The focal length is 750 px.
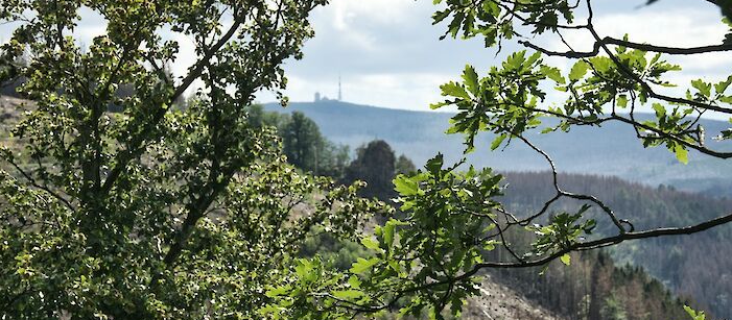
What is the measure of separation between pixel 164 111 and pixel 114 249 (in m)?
3.36

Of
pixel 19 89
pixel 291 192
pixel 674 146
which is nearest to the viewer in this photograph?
pixel 674 146

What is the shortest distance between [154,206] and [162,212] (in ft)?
0.94

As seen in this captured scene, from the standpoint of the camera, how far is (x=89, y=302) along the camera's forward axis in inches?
468

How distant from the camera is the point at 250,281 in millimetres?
16021

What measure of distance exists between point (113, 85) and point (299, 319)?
460 inches

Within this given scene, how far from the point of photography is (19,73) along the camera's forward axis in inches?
587

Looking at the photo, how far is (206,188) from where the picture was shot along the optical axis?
16.0 m

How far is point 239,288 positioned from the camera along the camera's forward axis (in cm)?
1550

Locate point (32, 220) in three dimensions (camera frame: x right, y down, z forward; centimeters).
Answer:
(-752, 137, 1676)

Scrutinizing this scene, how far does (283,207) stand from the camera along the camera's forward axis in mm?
19042

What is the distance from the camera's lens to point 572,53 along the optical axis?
5.09 meters

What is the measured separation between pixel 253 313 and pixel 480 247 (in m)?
10.8

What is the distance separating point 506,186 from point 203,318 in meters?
11.4

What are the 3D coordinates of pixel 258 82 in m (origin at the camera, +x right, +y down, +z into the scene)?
(-2.35, -1.69, 16.34)

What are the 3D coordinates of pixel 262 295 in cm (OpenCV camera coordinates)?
(-218, 287, 1578)

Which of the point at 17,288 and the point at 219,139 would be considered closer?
the point at 17,288

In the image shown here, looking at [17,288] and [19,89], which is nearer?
[17,288]

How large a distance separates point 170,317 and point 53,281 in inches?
118

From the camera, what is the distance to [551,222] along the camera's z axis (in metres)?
5.45

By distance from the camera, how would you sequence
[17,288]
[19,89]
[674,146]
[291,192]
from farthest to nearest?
[291,192], [19,89], [17,288], [674,146]

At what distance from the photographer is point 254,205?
60.9 feet

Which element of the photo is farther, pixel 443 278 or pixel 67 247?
pixel 67 247
